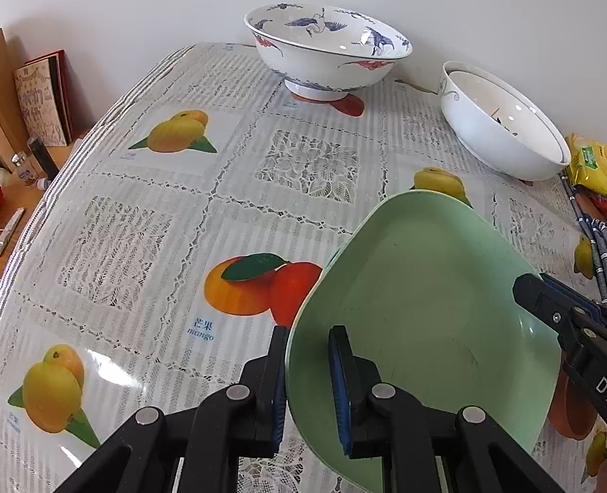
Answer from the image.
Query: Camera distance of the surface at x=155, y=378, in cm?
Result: Looks like 14.6 centimeters.
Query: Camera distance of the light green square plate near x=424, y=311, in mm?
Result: It's 140 millimeters away.
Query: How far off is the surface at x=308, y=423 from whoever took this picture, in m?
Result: The depth is 0.096 meters.
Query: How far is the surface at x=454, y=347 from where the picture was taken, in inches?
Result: Depth: 5.4 inches.
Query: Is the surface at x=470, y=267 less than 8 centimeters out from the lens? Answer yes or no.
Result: No
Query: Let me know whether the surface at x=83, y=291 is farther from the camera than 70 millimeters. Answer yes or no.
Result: Yes
